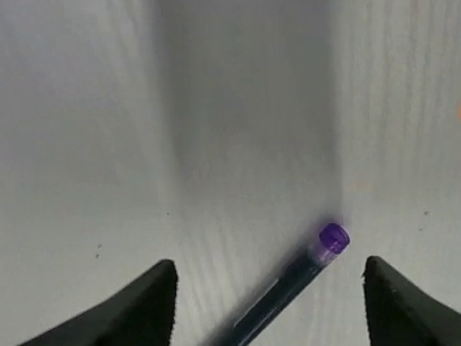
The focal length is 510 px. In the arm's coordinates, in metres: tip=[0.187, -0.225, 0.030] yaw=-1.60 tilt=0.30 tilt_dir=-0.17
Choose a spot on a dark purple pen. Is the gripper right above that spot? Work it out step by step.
Dark purple pen: at (331, 242)
Spot straight below the gripper: (263, 219)
Offset right in the picture ≈ 0.022 m
Offset up in the picture ≈ -0.006 m
Picture right, in the arm's axes = (cos(yaw), sin(yaw)) = (cos(-1.60), sin(-1.60)) = (-0.029, -1.000)
Picture up, in the arm's axes = (-sin(yaw), cos(yaw)) = (1.000, -0.029)
Move = offset right × picture right + offset up × picture up = 0.022 × (-0.029, -1.000) + (-0.006) × (1.000, -0.029) = (-0.007, -0.022) m
Target = tip + move = (0.187, -0.225) + (-0.007, -0.022) = (0.180, -0.247) m
Length of the move = √((-0.007)² + (-0.022)²) = 0.023 m
Lined up (within 0.02 m)? 0.023 ≥ 0.02, so no
